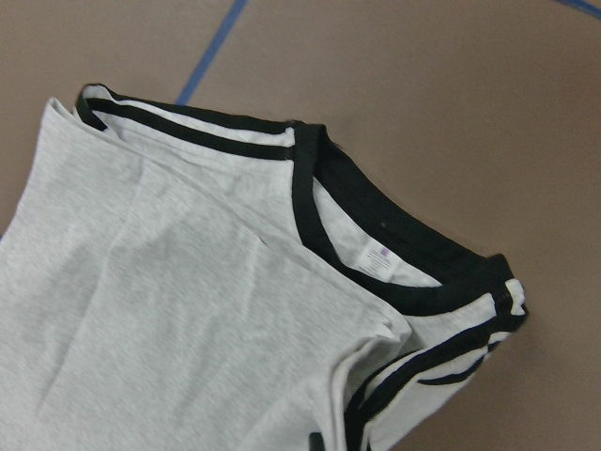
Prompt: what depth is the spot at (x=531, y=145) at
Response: 29.5 cm.

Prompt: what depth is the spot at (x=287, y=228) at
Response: 31.2 cm.

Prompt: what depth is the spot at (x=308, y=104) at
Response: 33.2 cm.

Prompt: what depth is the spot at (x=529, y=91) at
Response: 29.8 cm.

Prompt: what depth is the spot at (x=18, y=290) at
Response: 34.8 cm.

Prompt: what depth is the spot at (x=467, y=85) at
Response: 30.7 cm.

